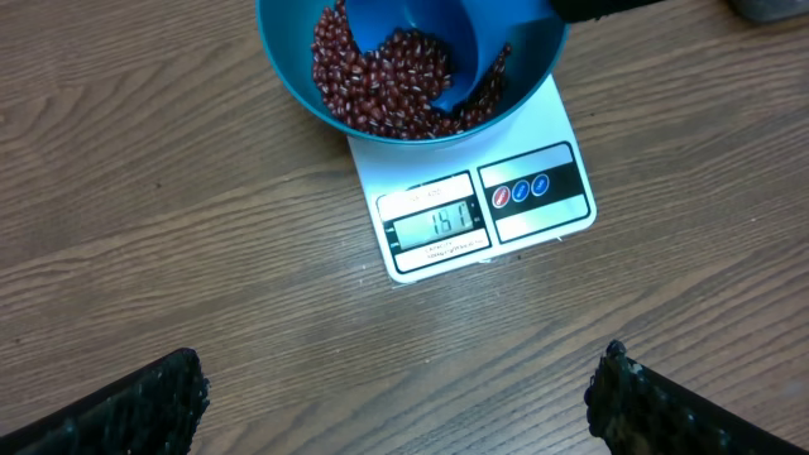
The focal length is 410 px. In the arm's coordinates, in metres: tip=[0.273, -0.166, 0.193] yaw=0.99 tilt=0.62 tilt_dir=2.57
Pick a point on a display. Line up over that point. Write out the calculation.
Display: pixel (443, 221)
Going straight down, the gripper lands at: (404, 321)
Gap right in the image ≈ 0.026 m
Gap up in the image ≈ 0.068 m
Image right, in the arm's axes = (cos(yaw), sin(yaw)) = (cos(0.99), sin(0.99)) = (0.549, 0.836)
Image up, in the arm's axes = (-sin(yaw), cos(yaw)) = (-0.836, 0.549)
Move = gap right · image right + gap up · image up = 0.026 · (0.549, 0.836) + 0.068 · (-0.836, 0.549) = (-0.043, 0.059) m
New position = tip + move = (0.273, -0.166) + (-0.043, 0.059) = (0.230, -0.107) m
Length of the move = √((-0.043)² + 0.059²) = 0.073 m
Lined up before the move (within 0.02 m)? 0.073 ≥ 0.02, so no
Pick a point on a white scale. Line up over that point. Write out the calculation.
White scale: pixel (473, 200)
Going straight down, the gripper lands at: (404, 321)
Gap right in the image ≈ 0.047 m
Gap up in the image ≈ 0.083 m
Image right, in the arm's axes = (cos(yaw), sin(yaw)) = (cos(0.99), sin(0.99)) = (0.549, 0.836)
Image up, in the arm's axes = (-sin(yaw), cos(yaw)) = (-0.836, 0.549)
Move = gap right · image right + gap up · image up = 0.047 · (0.549, 0.836) + 0.083 · (-0.836, 0.549) = (-0.044, 0.085) m
New position = tip + move = (0.273, -0.166) + (-0.044, 0.085) = (0.229, -0.081) m
Length of the move = √((-0.044)² + 0.085²) = 0.096 m
Lined up before the move (within 0.02 m)? 0.096 ≥ 0.02, so no
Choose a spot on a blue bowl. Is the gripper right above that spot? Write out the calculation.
Blue bowl: pixel (291, 23)
Going straight down, the gripper lands at: (404, 321)
Gap right in the image ≈ -0.076 m
Gap up in the image ≈ 0.192 m
Image right, in the arm's axes = (cos(yaw), sin(yaw)) = (cos(0.99), sin(0.99)) = (0.549, 0.836)
Image up, in the arm's axes = (-sin(yaw), cos(yaw)) = (-0.836, 0.549)
Move = gap right · image right + gap up · image up = -0.076 · (0.549, 0.836) + 0.192 · (-0.836, 0.549) = (-0.202, 0.042) m
New position = tip + move = (0.273, -0.166) + (-0.202, 0.042) = (0.071, -0.124) m
Length of the move = √((-0.202)² + 0.042²) = 0.206 m
Lined up (within 0.02 m)? 0.206 ≥ 0.02, so no
